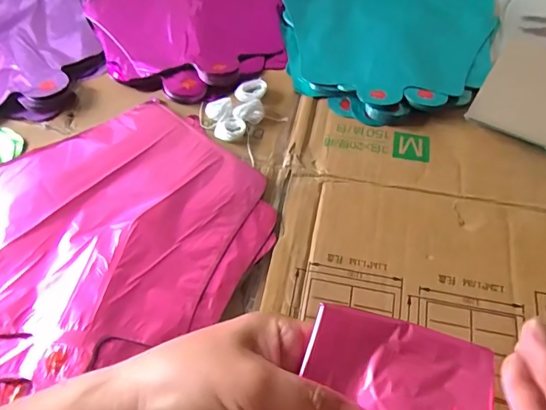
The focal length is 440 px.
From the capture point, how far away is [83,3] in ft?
1.825

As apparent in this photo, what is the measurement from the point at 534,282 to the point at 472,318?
6.1 cm

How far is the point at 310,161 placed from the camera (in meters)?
0.407

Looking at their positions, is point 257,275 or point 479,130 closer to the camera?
point 257,275

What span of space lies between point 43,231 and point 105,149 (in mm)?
97

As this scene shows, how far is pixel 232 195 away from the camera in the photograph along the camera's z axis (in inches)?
14.96

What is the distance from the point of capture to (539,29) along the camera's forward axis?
51.2cm

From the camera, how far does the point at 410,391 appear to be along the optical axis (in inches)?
8.23

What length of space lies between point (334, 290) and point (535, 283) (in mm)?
155

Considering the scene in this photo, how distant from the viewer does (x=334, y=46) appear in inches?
19.21

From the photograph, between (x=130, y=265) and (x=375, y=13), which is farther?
(x=375, y=13)

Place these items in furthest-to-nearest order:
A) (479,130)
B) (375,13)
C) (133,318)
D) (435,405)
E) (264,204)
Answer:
(375,13) → (479,130) → (264,204) → (133,318) → (435,405)

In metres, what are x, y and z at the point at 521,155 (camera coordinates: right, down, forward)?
(0.231, -0.046, 0.407)

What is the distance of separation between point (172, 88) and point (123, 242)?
185 millimetres

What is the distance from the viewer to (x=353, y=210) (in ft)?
1.235

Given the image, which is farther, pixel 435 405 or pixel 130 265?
pixel 130 265

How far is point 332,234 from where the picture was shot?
14.40 inches

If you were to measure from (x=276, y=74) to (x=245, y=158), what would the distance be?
122 mm

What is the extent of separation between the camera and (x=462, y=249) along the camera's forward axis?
355 millimetres

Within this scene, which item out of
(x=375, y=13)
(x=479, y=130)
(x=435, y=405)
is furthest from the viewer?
(x=375, y=13)

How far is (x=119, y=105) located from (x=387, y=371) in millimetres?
368

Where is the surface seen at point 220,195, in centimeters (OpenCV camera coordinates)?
(-4.5, -0.9, 37.9)

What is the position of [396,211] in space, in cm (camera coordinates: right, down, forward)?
(10.5, 0.5, 37.5)
